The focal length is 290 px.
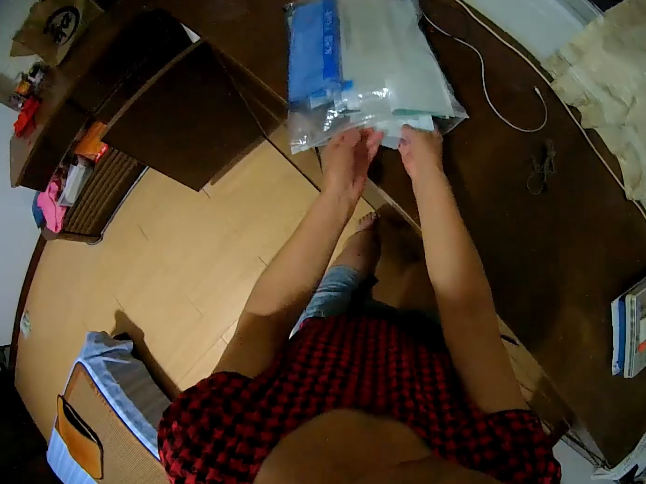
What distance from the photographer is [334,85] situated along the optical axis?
0.429 meters

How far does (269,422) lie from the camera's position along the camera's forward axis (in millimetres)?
203

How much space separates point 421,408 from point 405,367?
64 mm

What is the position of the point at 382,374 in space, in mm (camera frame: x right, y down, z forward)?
(65, 152, 302)

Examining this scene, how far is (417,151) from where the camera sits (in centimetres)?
39.9

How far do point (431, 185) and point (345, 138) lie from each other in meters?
0.143

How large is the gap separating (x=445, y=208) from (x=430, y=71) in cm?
24.8

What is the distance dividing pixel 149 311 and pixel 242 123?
1030mm

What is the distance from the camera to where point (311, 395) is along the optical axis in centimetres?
24.7

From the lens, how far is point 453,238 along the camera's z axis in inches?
14.07

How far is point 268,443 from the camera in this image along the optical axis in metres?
0.183

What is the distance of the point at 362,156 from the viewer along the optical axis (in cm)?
41.5

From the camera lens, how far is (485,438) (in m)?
0.173

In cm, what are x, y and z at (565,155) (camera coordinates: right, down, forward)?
(62.6, -24.0, 53.3)

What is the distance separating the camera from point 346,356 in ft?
1.044

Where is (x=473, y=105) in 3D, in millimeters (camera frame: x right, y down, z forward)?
(280, -269, 457)
